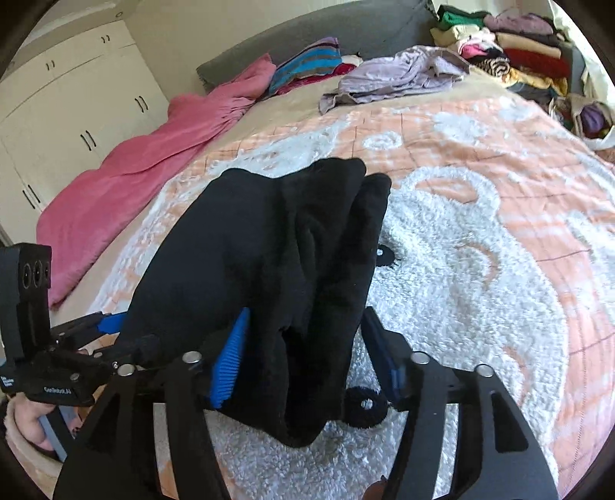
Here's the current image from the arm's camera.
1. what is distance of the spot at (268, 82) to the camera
About 134.7 cm.
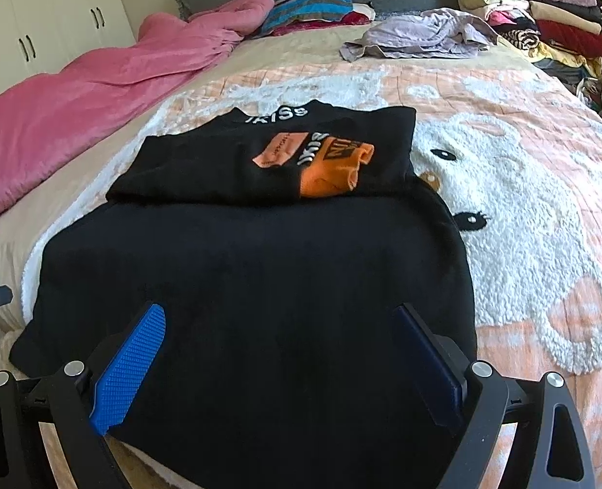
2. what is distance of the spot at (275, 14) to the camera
About 140.6 cm.
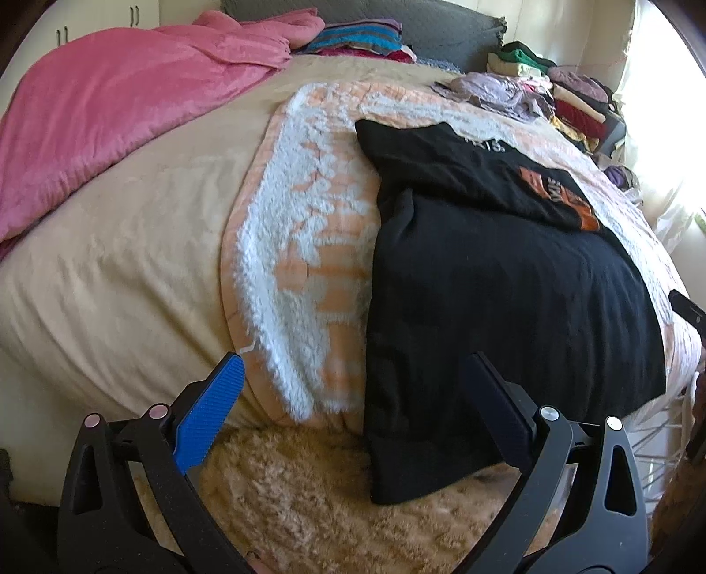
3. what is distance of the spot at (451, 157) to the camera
About 28.2 cm.
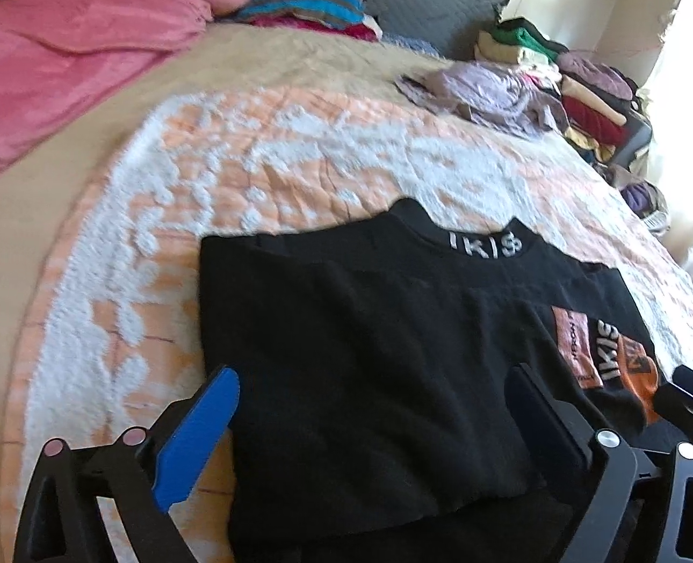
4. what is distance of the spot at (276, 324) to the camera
About 15.5 cm.
